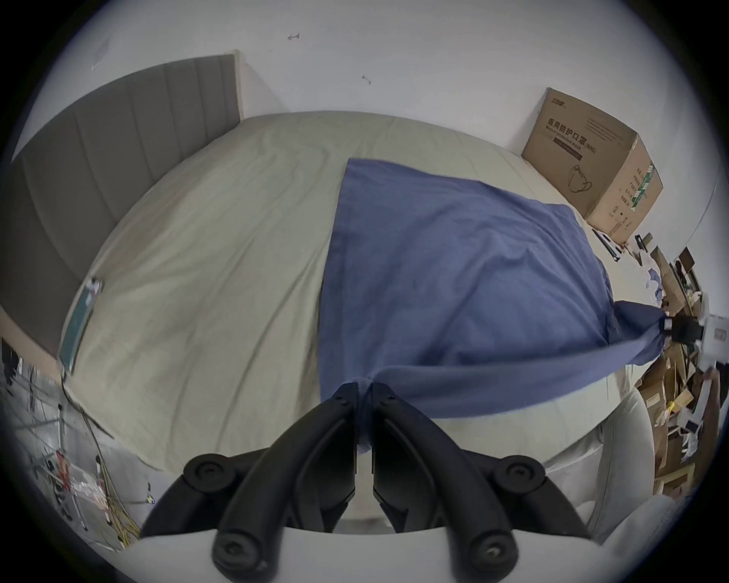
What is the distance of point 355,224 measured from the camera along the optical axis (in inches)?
10.66

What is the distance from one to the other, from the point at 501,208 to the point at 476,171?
0.622 ft

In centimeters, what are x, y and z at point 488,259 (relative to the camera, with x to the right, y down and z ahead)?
(16.9, -4.5, 26.3)

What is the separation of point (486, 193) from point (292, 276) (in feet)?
1.355

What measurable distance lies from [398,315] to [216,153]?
635 mm

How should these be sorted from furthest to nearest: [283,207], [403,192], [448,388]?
[403,192] → [283,207] → [448,388]

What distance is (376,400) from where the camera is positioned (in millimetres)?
86

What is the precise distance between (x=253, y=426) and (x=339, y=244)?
20.7 cm

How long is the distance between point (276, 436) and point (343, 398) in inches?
3.91

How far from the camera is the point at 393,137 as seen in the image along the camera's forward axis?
530 mm

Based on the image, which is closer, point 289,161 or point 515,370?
point 515,370

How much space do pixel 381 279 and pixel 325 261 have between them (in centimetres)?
6.4

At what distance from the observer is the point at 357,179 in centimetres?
33.7

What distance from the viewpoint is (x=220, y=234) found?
24.4 cm

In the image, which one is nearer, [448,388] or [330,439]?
[330,439]

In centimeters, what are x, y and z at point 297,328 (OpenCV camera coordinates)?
(-6.1, 3.3, 18.8)

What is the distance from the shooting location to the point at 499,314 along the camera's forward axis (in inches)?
8.56

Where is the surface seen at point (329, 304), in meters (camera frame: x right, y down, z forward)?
(-0.034, 0.012, 0.204)

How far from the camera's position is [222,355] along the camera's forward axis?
0.535 ft

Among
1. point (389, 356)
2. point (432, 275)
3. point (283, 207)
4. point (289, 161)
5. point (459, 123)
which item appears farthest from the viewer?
point (459, 123)

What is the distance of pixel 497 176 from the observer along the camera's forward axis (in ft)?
1.584

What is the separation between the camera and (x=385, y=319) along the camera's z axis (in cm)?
20.1

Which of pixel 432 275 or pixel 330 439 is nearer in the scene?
pixel 330 439
